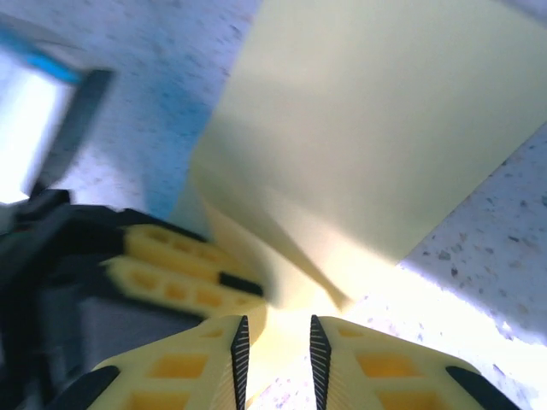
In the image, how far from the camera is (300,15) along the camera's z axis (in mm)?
112

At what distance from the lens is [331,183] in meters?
0.119

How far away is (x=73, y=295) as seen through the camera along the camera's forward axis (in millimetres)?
94

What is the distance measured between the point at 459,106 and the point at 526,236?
4.0cm

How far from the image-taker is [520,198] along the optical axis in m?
0.088

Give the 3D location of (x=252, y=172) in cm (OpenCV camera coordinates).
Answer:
(-0.9, -1.5, 13.9)

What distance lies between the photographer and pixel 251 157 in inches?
5.41

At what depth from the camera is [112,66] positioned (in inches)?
6.99

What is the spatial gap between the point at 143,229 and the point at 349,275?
85 mm

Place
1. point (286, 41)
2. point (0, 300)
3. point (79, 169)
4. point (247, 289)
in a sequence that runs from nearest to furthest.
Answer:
point (0, 300) → point (286, 41) → point (247, 289) → point (79, 169)

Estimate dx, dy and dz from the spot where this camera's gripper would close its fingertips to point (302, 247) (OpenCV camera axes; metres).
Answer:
(0.010, -0.019, 0.040)

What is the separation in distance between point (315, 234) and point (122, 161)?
0.127m

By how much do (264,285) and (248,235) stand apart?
0.078 feet

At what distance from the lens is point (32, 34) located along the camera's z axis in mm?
79

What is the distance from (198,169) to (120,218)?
4.1 cm

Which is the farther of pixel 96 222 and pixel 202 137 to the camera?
pixel 202 137

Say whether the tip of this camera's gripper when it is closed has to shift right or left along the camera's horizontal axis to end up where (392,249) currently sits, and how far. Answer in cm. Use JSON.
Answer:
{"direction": "right", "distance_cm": 3.8}

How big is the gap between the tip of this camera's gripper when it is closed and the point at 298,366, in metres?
0.067

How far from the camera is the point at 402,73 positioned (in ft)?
0.321

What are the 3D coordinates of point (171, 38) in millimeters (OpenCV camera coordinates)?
(-46, -76, 148)

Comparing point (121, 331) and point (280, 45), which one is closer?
point (121, 331)

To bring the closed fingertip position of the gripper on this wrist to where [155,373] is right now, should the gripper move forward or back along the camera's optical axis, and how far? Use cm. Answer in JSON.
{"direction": "back", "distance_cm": 2.8}

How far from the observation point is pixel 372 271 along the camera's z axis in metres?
0.118

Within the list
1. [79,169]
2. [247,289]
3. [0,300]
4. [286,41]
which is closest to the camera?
[0,300]

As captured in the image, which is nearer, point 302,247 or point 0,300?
point 0,300

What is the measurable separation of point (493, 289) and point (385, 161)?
1.94 inches

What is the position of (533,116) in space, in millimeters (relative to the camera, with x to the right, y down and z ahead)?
(65, -23, 83)
